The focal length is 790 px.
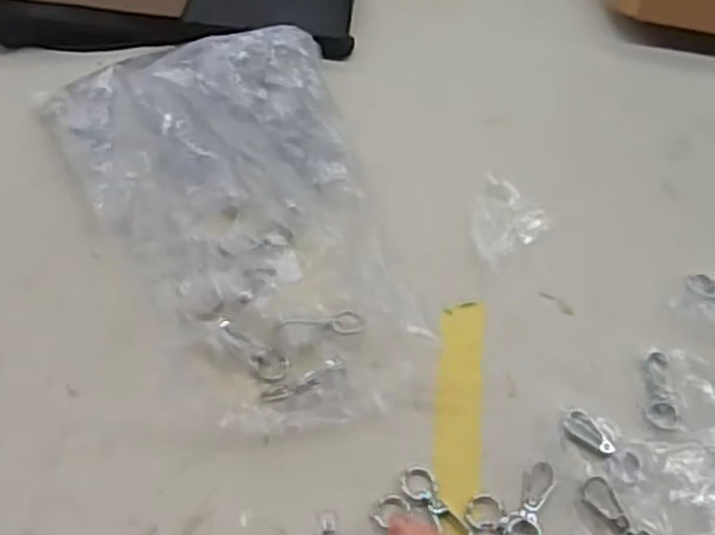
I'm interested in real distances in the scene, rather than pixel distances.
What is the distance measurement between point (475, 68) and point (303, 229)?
0.644 ft

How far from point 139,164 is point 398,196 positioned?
15.3cm

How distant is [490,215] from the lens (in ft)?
1.59

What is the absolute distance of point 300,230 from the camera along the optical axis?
0.46m

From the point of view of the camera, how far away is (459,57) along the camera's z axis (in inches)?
22.54

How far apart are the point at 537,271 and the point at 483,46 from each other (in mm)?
201

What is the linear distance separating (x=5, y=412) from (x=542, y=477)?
0.27m

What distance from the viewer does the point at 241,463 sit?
38.3 centimetres

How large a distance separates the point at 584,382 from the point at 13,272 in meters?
0.33

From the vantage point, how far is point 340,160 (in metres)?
0.48

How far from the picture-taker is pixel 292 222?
1.504ft

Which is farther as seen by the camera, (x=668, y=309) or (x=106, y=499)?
(x=668, y=309)

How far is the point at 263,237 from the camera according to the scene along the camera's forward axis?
45.2 centimetres

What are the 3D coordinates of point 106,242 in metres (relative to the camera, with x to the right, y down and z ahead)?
(-0.144, -0.014, 0.452)

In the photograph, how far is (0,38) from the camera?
1.787 feet

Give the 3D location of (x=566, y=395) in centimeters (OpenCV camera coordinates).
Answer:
(11.2, 6.9, 42.2)

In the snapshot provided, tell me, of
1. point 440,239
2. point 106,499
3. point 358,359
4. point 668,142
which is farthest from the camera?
point 668,142

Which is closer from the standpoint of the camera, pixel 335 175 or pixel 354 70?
pixel 335 175

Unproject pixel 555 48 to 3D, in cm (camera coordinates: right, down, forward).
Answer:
(14.6, -16.2, 58.2)

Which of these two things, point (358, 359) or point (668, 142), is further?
point (668, 142)

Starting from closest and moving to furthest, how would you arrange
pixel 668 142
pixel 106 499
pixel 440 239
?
pixel 106 499 → pixel 440 239 → pixel 668 142

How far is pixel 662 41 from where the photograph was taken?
1.959ft

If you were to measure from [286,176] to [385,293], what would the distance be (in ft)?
0.30
